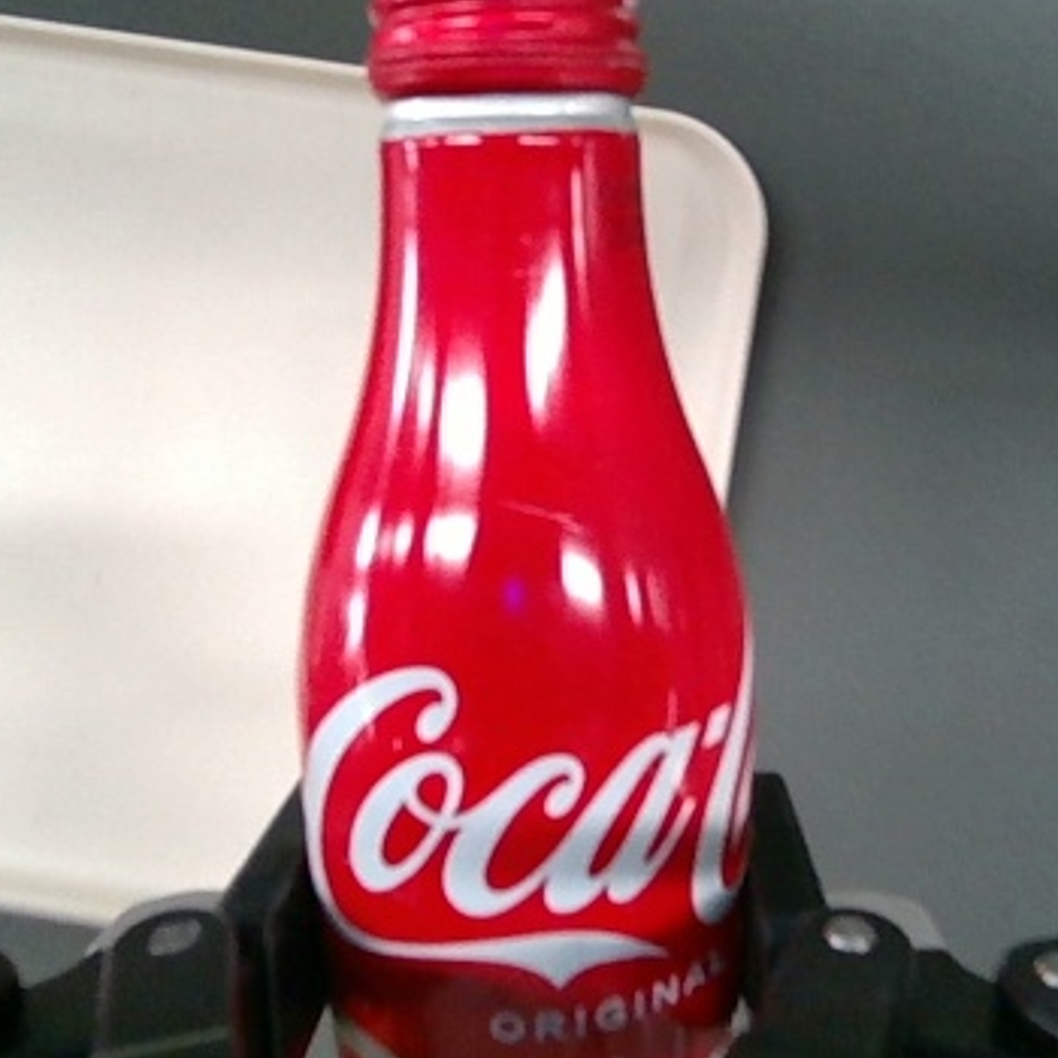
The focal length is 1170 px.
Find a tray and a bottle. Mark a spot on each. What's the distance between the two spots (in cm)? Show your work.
Tray: pixel (25, 306), depth ≈ 35.5 cm
Bottle: pixel (530, 714), depth ≈ 11.0 cm
Offset in the image plane ≈ 18.2 cm
Depth offset = 35.5 − 11.0 = 24.5 cm
Straight-line distance = √(offset in the image plane² + depth offset²) = √(18.2² + 24.5²) = 30.5 cm
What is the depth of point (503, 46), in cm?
10.9
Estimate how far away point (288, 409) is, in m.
0.355
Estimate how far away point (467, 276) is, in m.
0.112
